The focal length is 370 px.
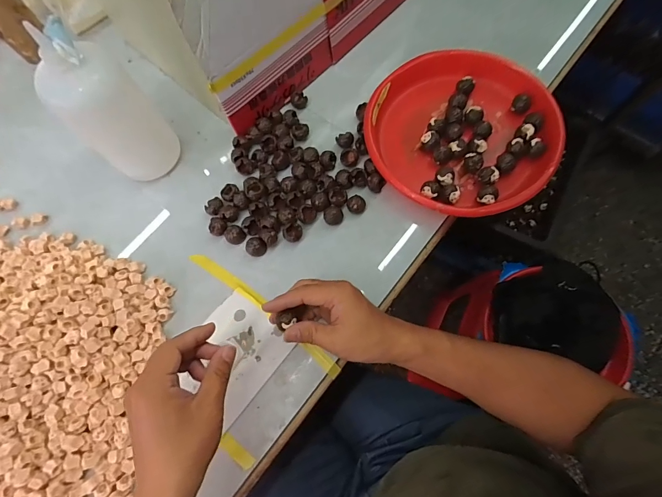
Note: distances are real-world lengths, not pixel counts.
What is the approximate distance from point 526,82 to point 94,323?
63.3cm

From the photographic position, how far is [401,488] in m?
0.43

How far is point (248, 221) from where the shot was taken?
47.7 centimetres

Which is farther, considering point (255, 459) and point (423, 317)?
point (423, 317)

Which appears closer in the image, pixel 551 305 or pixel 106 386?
pixel 106 386

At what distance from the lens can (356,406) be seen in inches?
22.42

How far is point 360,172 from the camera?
493 millimetres

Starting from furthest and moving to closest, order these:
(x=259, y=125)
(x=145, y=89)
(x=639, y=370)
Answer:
1. (x=639, y=370)
2. (x=145, y=89)
3. (x=259, y=125)

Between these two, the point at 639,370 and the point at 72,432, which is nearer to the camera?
the point at 72,432

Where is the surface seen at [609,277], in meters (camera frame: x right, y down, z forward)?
(0.864, 0.090, 1.134)

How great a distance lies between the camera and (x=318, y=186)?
50.4cm

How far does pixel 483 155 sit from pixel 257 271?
33.5 centimetres

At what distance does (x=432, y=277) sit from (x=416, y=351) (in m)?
0.89

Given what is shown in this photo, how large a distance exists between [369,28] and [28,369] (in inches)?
25.62

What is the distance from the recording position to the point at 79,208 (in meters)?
0.55

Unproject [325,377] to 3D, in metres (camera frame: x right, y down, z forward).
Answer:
(-0.006, 0.152, 0.431)

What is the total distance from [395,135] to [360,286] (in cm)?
22.1

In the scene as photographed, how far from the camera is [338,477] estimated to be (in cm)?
51.1

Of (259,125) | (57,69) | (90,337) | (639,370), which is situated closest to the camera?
(57,69)

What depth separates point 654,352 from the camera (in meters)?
1.04

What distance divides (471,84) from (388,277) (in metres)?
0.30

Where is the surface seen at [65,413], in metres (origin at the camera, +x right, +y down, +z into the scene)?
(-0.301, 0.187, 0.415)

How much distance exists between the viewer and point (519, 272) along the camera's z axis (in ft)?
2.26
